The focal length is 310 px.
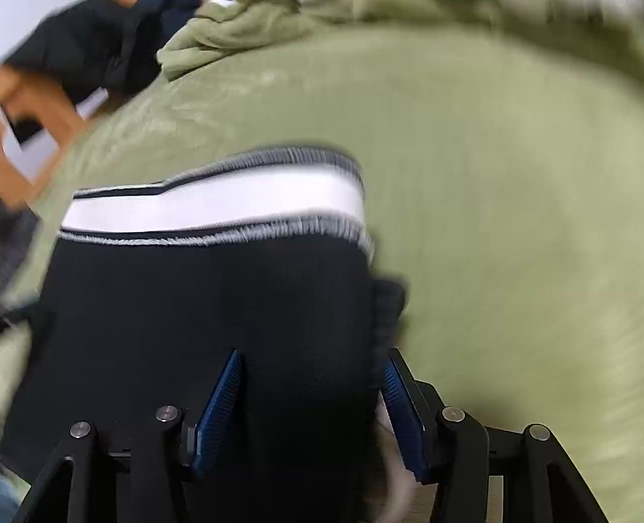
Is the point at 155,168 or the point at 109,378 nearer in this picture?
the point at 109,378

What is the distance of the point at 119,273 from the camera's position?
0.570ft

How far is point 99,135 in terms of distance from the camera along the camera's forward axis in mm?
580

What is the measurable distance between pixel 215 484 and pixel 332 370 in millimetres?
71

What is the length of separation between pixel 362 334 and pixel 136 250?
0.155 metres

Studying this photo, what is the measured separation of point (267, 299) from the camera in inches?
5.26

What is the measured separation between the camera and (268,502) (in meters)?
0.091

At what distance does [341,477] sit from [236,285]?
97 mm

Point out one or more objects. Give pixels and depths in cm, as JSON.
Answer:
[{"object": "pants", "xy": [216, 316], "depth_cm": 13.9}]

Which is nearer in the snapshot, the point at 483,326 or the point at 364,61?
the point at 483,326

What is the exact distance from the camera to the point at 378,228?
0.198m

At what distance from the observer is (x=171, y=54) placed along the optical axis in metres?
0.577

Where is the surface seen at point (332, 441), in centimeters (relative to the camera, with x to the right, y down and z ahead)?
(0.5, 6.6, 10.0)

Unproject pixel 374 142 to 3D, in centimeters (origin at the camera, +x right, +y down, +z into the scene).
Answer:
(4.5, -10.3, 24.8)

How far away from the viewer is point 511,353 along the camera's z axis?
0.441ft

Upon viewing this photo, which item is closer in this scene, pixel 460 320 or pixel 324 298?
pixel 324 298

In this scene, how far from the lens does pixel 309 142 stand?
27.2cm

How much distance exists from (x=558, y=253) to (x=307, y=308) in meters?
0.161
